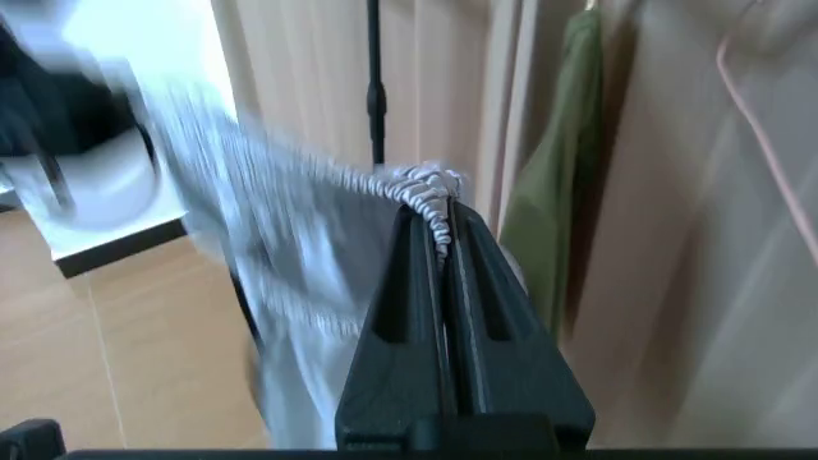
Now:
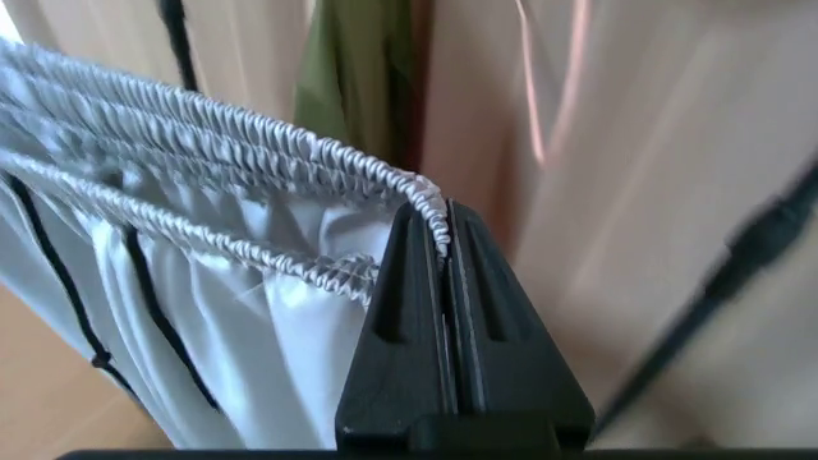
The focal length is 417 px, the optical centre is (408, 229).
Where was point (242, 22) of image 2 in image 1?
[435, 111]
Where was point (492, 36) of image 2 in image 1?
[698, 131]
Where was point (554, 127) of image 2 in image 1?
[769, 226]
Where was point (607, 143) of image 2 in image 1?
out of view
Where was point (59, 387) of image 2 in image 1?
[231, 407]
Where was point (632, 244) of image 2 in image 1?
out of view
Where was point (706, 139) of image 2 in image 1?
out of view
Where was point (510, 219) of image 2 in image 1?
[699, 319]
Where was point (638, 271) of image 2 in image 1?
out of view
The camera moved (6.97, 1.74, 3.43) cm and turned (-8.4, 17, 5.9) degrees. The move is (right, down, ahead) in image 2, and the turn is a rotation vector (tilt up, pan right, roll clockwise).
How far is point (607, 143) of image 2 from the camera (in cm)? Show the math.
Match in image 1: out of view, so can't triangulate
Depth ≈ 53.1 cm
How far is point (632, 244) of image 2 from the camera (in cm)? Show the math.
Match in image 1: out of view, so can't triangulate
Depth ≈ 59.5 cm
